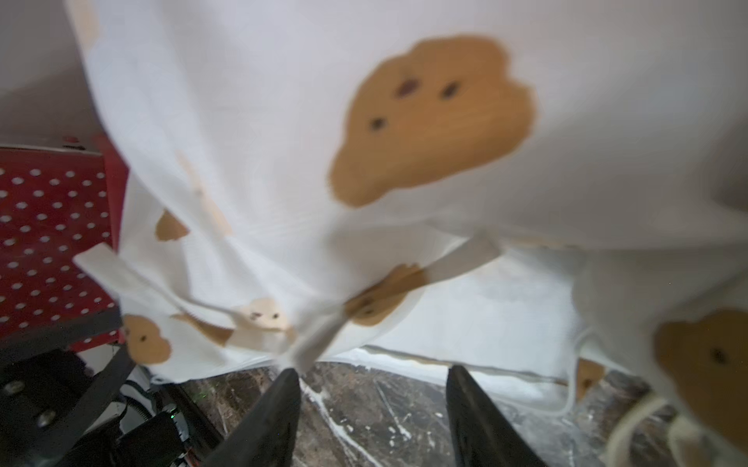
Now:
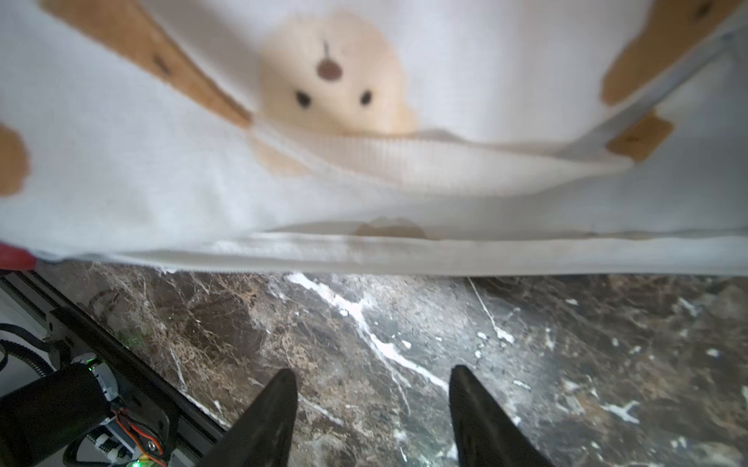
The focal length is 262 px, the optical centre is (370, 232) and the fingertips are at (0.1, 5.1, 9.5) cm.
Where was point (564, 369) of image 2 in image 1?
[444, 463]
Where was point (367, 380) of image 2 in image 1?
[331, 450]
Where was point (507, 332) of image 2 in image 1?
[405, 429]
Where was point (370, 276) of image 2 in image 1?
[324, 376]
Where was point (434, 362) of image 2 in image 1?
[367, 445]
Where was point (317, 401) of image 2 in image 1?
[304, 461]
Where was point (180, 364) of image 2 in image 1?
[224, 419]
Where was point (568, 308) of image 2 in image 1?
[437, 419]
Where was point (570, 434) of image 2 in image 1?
out of view
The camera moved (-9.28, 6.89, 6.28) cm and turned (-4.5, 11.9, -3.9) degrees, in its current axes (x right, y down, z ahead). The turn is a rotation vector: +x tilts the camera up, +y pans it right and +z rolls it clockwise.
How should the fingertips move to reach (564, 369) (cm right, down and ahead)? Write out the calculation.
In image 1: (444, 463)
Lens distortion: small
Without the rotation = (444, 463) rotated by (4.5, -11.9, 3.9) degrees = (371, 425)
Parallax in x = 371 − 564 = -193 px
Pixels from centre = 371 − 370 = 1 px
Depth = (focal length × move right − pixels from centre × move ahead) / parallax = (262 × (-9.28) − 1 × 6.28) / (-193) = (-2431.36 − 6.28) / (-193) = -2437.64 / (-193) = 12.6 cm
Right of the camera ≈ 9.3 cm
Down from the camera ≈ 6.2 cm
From the fingertips = (right, down, depth) − fingertips = (9.3, 6.2, 12.6) − (0.1, 5.1, 9.5) = (9.2, 1.1, 3.1) cm
Between the fingers? no
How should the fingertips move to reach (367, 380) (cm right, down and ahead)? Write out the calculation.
In image 1: (331, 450)
Lens distortion: small
Without the rotation = (331, 450) rotated by (4.5, -11.9, 3.9) degrees = (263, 424)
Parallax in x = 263 − 367 = -104 px
Pixels from centre = 263 − 370 = -107 px
Depth = (focal length × move right − pixels from centre × move ahead) / parallax = (262 × (-9.28) − (-107) × 6.28) / (-104) = (-2431.36 − (-671.96)) / (-104) = -1759.4 / (-104) = 16.9 cm
Right of the camera ≈ -0.2 cm
Down from the camera ≈ 8.9 cm
From the fingertips = (right, down, depth) − fingertips = (-0.2, 8.9, 16.9) − (0.1, 5.1, 9.5) = (-0.3, 3.8, 7.4) cm
Between the fingers? no
